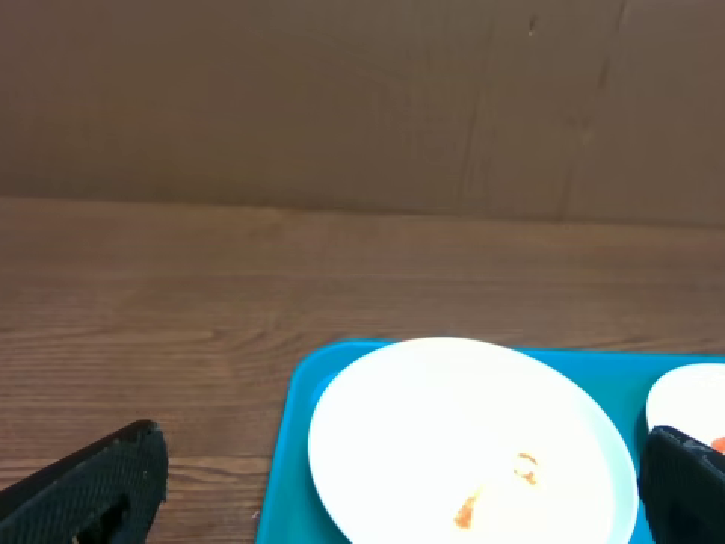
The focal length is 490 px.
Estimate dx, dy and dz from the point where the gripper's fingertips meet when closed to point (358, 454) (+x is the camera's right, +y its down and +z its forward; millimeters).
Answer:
(-9, 72, 191)

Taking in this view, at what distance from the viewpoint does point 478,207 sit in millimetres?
621

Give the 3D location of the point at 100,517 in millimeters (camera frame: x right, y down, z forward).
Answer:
(-41, 39, 80)

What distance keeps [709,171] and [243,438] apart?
644mm

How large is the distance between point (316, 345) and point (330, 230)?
0.21 metres

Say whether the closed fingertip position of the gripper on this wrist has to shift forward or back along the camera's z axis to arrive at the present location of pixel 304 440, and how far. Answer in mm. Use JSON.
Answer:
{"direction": "forward", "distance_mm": 205}

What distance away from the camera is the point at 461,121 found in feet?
1.85

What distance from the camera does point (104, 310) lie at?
1.364 feet

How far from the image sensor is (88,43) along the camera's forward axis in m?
0.53

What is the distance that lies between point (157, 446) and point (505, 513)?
22.0cm

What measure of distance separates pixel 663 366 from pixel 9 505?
41.2 centimetres

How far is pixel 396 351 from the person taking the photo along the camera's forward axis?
1.124 feet

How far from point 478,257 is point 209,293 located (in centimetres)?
27.5

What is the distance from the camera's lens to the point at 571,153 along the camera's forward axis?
585 mm

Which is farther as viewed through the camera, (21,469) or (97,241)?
(97,241)

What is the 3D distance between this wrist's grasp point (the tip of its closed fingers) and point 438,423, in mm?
228

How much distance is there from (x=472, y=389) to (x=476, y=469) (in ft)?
0.21

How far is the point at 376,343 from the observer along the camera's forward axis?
36.3 cm

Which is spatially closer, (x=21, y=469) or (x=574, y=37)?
(x=21, y=469)

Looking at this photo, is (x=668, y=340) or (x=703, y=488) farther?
(x=668, y=340)

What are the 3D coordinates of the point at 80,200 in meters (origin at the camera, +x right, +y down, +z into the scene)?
(-0.330, -0.084, 0.604)

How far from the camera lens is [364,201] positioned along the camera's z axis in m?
0.62

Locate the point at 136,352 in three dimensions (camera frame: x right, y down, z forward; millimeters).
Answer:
(-164, 59, 372)

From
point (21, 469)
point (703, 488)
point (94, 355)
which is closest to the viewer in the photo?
point (703, 488)

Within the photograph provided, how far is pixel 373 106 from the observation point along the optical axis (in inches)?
21.88

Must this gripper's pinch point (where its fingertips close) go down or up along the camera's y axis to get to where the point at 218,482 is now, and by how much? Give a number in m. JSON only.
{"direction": "down", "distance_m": 0.083}

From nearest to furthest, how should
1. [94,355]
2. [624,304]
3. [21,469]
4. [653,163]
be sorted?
[21,469] → [94,355] → [624,304] → [653,163]
